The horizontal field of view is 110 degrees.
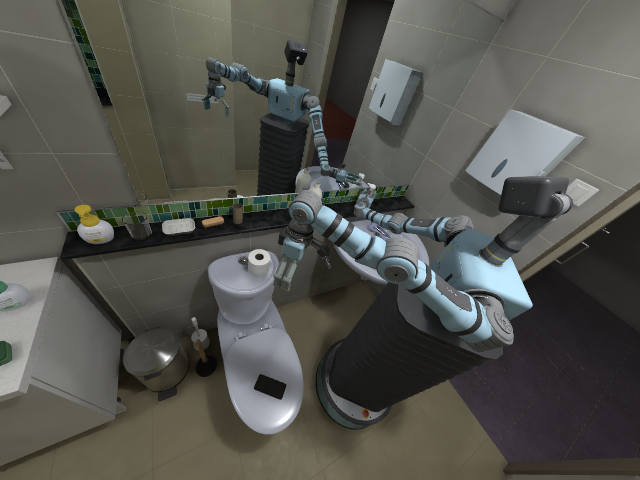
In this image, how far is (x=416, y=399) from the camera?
1684 millimetres

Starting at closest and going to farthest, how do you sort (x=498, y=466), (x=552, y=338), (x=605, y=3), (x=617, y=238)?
(x=605, y=3) < (x=498, y=466) < (x=552, y=338) < (x=617, y=238)

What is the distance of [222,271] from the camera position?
1.142 m

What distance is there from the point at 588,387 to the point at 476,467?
159.1 centimetres

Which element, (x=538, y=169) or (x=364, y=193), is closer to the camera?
(x=538, y=169)

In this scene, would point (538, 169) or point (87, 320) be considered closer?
point (538, 169)

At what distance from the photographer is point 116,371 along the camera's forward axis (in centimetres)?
126.0

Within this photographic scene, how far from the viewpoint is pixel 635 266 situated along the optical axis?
2752 mm

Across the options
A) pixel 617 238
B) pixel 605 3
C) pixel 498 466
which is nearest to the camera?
pixel 605 3

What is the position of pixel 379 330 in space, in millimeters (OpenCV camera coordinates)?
(234, 356, 889)

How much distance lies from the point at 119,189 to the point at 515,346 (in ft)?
10.721

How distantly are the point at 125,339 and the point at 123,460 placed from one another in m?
0.656

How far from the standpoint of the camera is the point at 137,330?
4.405ft

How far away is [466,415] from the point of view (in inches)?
66.38

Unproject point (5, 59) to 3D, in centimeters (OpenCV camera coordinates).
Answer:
(-77.7, -44.6, 55.9)

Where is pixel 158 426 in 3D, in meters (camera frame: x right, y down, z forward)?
(-0.911, 1.052, 1.277)

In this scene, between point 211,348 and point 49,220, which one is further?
point 211,348

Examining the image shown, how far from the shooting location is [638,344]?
8.717 feet

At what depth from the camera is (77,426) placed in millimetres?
1031

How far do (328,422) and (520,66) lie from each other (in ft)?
7.281

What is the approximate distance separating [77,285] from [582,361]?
4.104 meters

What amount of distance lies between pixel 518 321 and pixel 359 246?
3.007 meters

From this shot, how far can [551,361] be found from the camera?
2.204 meters
